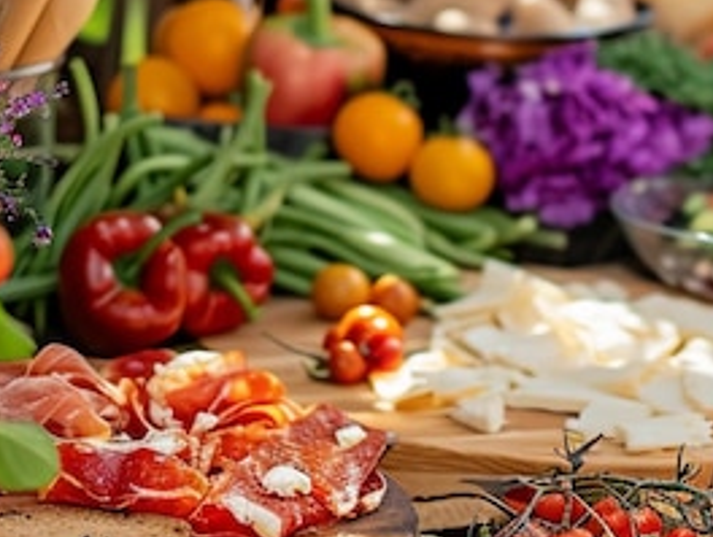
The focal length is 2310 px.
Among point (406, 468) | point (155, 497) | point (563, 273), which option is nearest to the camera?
point (155, 497)

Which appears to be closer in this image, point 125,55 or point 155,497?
point 155,497

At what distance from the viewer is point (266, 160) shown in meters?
2.69

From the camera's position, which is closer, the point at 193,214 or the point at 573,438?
the point at 573,438

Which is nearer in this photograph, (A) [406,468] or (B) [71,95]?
(A) [406,468]

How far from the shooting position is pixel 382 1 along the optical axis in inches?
120

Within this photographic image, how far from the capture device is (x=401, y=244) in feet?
8.62

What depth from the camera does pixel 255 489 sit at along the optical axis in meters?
1.88

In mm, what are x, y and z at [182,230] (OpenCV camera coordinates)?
(-187, -41, 2478)

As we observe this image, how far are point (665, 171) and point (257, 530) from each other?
3.54ft

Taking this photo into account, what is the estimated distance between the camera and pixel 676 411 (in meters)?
2.20

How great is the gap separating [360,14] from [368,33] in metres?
0.06

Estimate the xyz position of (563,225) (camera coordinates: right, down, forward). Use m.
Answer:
(0.25, -0.05, 2.74)

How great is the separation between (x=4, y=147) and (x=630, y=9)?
4.06 ft

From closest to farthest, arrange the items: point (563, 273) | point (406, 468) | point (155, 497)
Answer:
1. point (155, 497)
2. point (406, 468)
3. point (563, 273)

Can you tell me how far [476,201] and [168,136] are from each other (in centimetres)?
40

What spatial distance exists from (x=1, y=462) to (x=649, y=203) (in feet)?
4.68

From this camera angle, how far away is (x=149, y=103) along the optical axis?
9.24 feet

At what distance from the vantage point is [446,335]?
95.2 inches

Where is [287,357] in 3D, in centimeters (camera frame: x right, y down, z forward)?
(-7, 9, 243)

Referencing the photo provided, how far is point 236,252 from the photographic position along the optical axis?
2473 millimetres

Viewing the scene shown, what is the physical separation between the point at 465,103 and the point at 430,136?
3.0 inches

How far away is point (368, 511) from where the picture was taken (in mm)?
1909
